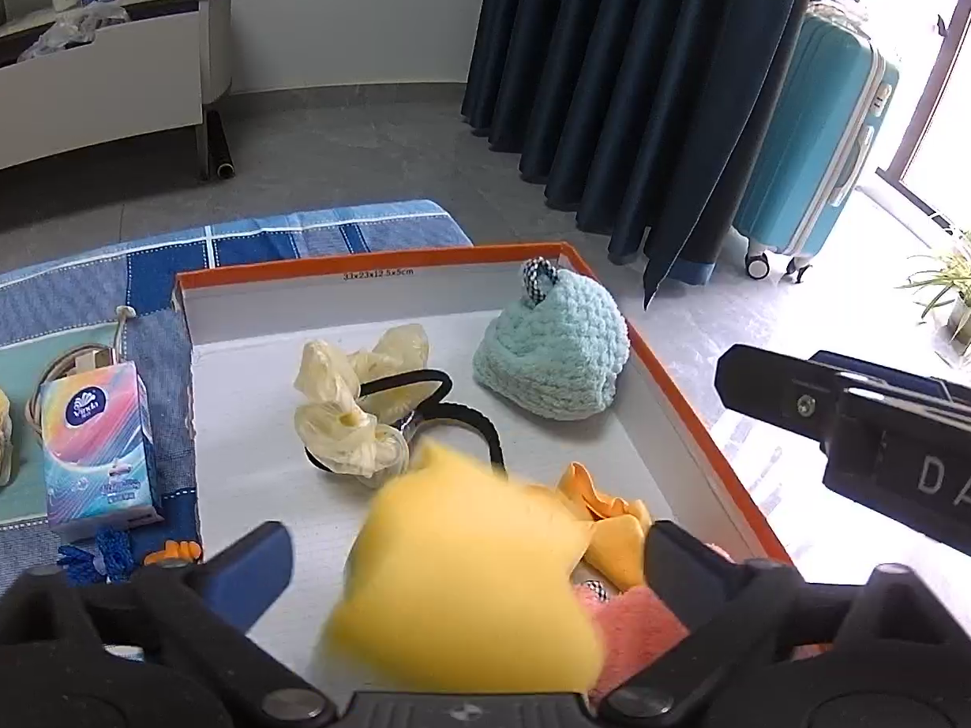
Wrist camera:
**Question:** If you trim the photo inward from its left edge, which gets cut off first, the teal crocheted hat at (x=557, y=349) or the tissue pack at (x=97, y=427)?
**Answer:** the tissue pack

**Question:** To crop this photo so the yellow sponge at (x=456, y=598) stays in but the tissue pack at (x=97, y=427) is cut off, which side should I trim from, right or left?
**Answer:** left

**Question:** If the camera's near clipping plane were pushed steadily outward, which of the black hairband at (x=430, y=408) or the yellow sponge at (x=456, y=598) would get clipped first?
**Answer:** the yellow sponge

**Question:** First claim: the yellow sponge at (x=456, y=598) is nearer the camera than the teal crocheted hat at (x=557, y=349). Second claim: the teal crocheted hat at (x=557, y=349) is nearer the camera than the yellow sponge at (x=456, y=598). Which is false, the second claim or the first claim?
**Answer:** the second claim

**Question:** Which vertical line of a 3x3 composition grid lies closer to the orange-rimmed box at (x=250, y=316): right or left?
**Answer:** left

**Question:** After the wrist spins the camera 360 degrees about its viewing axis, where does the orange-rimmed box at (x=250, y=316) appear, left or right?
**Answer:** left

